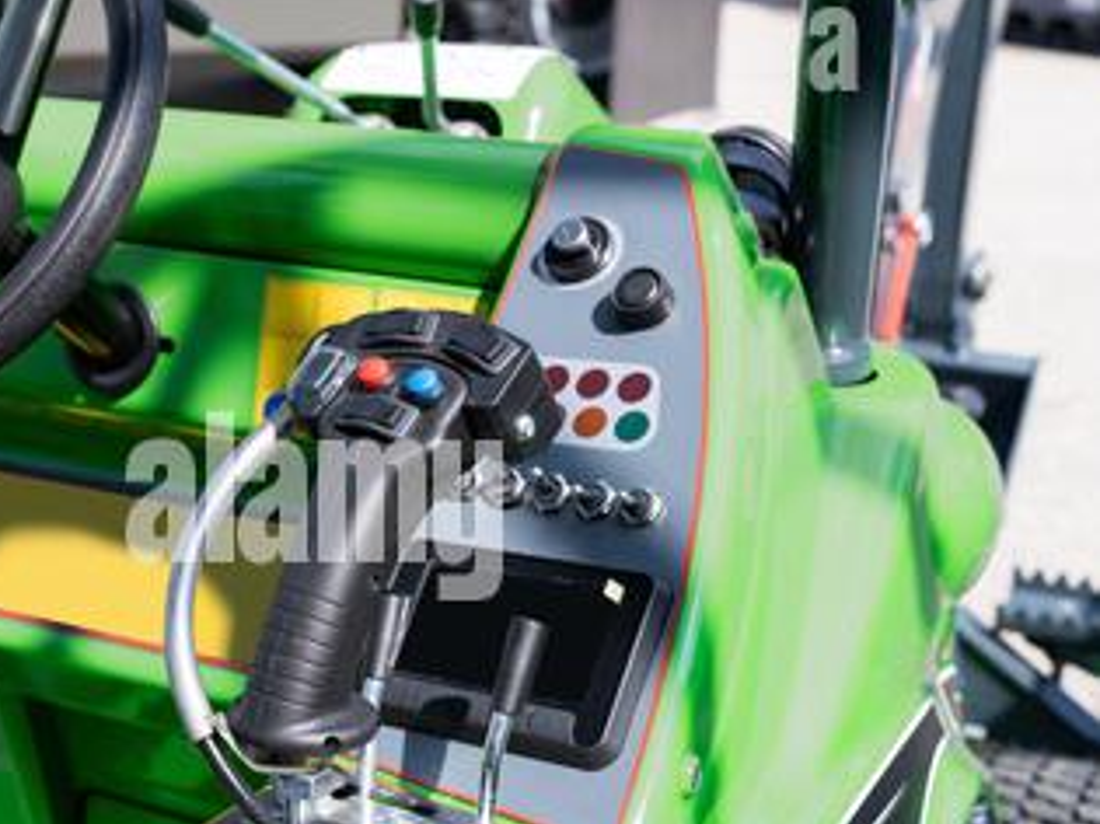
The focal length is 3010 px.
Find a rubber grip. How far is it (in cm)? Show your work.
Location: (326, 626)
Endpoints: (281, 766), (375, 476)
Size in pixels = √((375 - 281)² + (766 - 476)²) = 305 px
Real size ≈ 11.8 cm
Depth = focal length · real size / size in pixels = 3010 · 11.8 / 305 = 116.5 cm
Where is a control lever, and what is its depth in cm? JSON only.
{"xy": [340, 584], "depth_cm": 117.1}
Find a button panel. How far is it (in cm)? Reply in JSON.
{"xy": [598, 462], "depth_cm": 129.0}
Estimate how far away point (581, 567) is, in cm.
128.2
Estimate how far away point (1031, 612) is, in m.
1.874
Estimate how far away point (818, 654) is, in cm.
132.9
